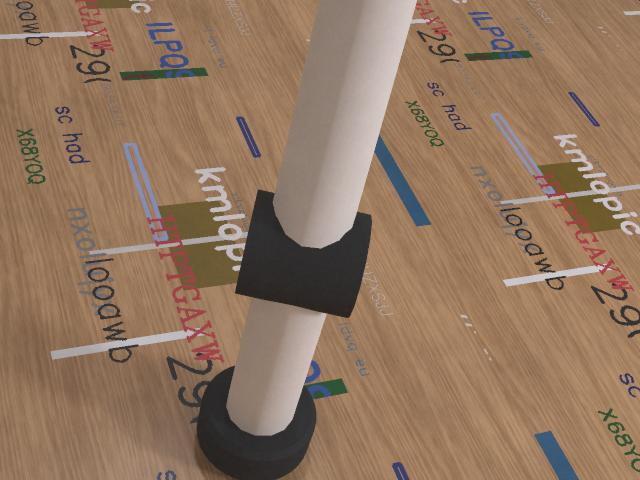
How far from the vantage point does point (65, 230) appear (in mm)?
782

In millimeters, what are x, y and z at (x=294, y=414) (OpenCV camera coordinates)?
(-17, 119, 662)

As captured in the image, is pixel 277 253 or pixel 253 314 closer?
pixel 277 253

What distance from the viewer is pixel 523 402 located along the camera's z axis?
2.477 ft

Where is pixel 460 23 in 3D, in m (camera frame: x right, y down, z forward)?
(0.162, -0.250, 1.124)

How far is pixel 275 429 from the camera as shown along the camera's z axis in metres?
0.644

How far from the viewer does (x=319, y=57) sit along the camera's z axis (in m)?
0.475

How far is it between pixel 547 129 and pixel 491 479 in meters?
0.440

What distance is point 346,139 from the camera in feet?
1.606

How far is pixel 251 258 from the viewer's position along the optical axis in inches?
20.57

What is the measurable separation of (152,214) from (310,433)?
10.07 inches

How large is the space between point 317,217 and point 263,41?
54.5 centimetres

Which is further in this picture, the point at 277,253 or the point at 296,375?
the point at 296,375

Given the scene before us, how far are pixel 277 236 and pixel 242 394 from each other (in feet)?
0.475

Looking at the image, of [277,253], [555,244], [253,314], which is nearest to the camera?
[277,253]

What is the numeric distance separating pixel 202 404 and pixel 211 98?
374mm

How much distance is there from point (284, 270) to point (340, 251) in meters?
0.032

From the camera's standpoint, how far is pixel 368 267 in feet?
2.697

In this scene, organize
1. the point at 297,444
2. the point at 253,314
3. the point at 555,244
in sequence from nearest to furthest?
the point at 253,314
the point at 297,444
the point at 555,244

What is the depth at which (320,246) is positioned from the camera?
524 millimetres

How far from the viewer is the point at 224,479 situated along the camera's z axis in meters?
0.657

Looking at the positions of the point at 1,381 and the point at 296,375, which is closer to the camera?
the point at 296,375

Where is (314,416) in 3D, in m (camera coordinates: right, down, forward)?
(-0.004, 0.121, 0.667)
